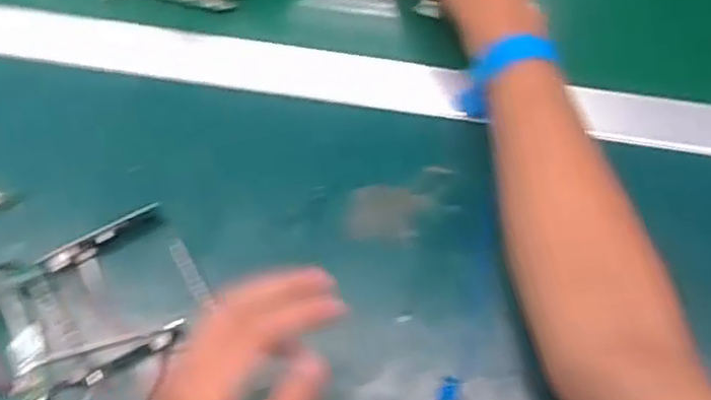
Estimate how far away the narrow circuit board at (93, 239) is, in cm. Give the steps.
Opposite edges: (41, 270), (162, 212)
True size ≈ 8.9 cm
Size in pixels = √((162 - 41)² + (270 - 212)²) = 134 px
Focal length ≈ 780 px
Distance from the camera = focal length × true size / size in pixels = 780 × 8.9 / 134 = 51.8 cm
